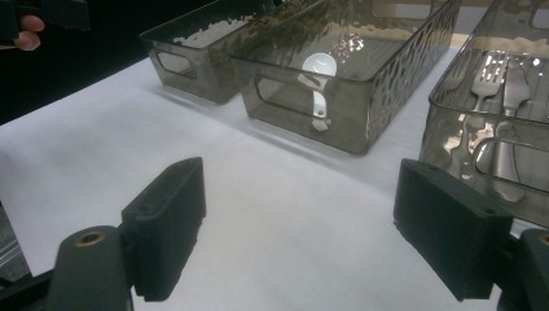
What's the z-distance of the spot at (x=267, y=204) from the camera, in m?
around 0.234 m
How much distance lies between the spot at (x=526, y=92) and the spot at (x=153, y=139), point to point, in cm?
around 40.4 cm
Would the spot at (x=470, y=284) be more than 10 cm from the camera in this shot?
no
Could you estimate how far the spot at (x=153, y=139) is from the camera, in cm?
around 33.4 cm
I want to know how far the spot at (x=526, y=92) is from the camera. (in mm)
around 282 mm
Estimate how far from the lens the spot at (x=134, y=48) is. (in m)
around 0.555 m
